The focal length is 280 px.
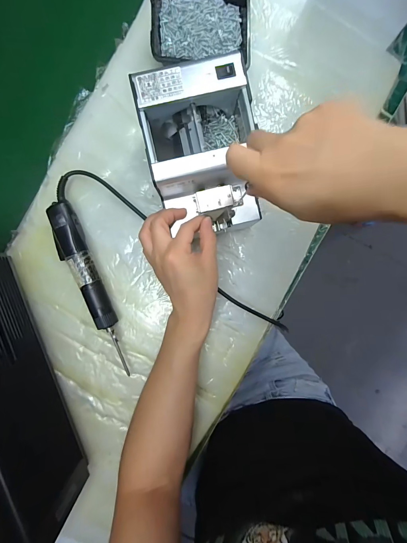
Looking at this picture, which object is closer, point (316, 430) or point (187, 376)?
point (187, 376)

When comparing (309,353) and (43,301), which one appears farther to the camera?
(309,353)

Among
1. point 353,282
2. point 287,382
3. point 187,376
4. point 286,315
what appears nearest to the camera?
point 187,376

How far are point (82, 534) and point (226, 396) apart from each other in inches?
12.56

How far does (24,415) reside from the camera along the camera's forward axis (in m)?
0.341

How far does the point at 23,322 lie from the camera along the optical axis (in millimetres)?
389

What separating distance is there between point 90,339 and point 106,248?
151 millimetres

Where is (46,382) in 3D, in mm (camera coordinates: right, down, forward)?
(-223, 158, 394)

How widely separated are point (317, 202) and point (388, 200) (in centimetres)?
4.2

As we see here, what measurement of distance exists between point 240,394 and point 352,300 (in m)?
1.010

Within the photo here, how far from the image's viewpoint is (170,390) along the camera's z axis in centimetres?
33.9

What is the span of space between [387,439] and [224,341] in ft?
4.292

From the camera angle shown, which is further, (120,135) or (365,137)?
(120,135)

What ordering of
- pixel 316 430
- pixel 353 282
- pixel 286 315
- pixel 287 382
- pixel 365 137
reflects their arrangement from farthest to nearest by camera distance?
1. pixel 286 315
2. pixel 353 282
3. pixel 287 382
4. pixel 316 430
5. pixel 365 137

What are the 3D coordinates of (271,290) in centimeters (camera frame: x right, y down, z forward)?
(10.9, 3.0, 44.8)

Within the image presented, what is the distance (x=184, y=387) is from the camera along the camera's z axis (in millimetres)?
348

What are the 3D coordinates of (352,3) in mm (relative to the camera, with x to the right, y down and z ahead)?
(242, -435, 452)

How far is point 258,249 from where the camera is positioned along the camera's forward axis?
1.464ft

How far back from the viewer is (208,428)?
1.490ft

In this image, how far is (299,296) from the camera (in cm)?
141.2

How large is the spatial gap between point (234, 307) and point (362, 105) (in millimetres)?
383

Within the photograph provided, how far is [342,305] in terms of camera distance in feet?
4.421

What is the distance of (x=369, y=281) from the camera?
1.278m
